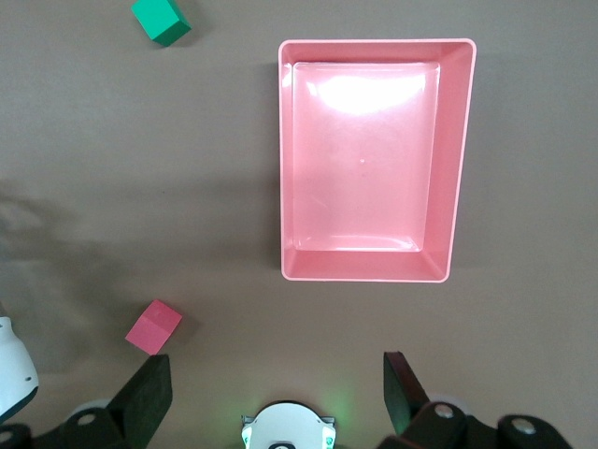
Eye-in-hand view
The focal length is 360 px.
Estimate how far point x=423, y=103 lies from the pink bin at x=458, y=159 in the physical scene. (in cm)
around 11.7 centimeters
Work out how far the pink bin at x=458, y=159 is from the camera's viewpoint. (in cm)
around 48.0 centimeters
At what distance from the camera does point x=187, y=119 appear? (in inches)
around 22.4 inches
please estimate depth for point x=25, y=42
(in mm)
around 546 millimeters
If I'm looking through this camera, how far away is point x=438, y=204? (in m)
around 0.543 meters
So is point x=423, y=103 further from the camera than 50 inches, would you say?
no
